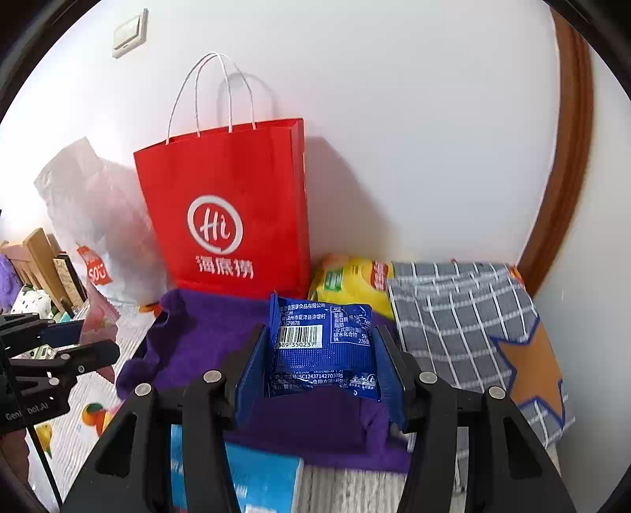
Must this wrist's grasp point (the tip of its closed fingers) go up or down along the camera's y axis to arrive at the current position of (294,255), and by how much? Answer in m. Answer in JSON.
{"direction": "up", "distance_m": 0.052}

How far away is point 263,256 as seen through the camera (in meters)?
0.305

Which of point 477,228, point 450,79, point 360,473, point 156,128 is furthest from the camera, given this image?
point 477,228

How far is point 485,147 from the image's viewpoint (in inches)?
11.29

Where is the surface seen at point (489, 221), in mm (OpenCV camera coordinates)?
(312, -86, 364)

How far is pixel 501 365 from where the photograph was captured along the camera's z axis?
0.825 feet

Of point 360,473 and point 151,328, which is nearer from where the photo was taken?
point 360,473

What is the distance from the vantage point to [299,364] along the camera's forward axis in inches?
3.88

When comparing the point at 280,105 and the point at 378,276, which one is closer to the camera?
the point at 280,105

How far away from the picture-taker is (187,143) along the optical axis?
0.718ft

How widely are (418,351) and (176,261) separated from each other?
1.195ft

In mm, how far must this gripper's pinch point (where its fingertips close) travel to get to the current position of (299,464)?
136

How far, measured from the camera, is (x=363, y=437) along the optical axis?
0.213m

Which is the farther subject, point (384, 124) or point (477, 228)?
point (477, 228)

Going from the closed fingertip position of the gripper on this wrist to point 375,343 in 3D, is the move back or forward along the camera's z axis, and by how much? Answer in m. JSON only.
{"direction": "back", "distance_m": 0.026}

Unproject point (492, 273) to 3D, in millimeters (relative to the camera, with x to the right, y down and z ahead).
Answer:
(288, 8, 332)

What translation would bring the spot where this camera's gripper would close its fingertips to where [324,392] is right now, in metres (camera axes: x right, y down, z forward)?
(0.004, 0.111, 0.134)

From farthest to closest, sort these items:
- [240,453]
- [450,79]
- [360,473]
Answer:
[450,79]
[360,473]
[240,453]

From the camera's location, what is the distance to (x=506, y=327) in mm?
284

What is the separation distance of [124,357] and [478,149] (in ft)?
2.146

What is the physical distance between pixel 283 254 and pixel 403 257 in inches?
9.18

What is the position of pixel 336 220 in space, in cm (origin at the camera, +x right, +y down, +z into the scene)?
(2.7, -7.8, 39.4)

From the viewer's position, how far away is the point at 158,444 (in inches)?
1.82

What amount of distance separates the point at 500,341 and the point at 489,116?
34.6 centimetres

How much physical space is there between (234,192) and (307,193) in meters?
0.141

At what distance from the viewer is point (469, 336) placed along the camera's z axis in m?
0.293

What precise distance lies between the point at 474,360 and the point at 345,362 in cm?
27.2
